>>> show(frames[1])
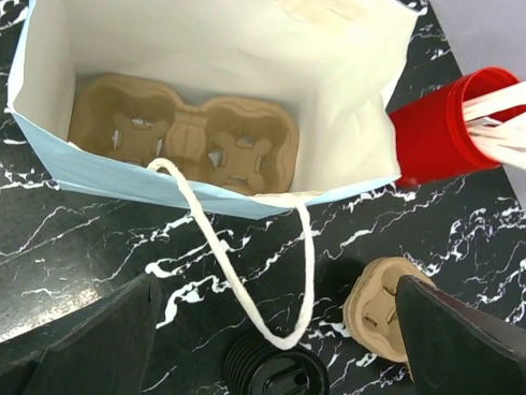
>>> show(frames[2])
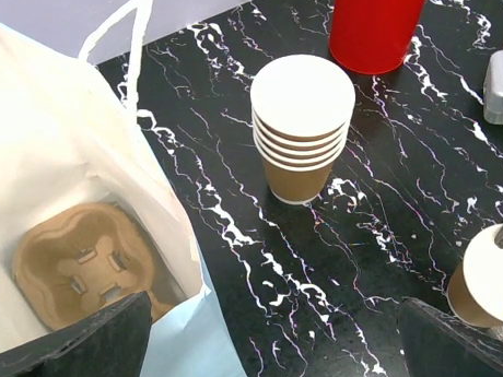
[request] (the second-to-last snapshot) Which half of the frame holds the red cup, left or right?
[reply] Right.
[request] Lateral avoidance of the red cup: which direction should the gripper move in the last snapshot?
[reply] Left.
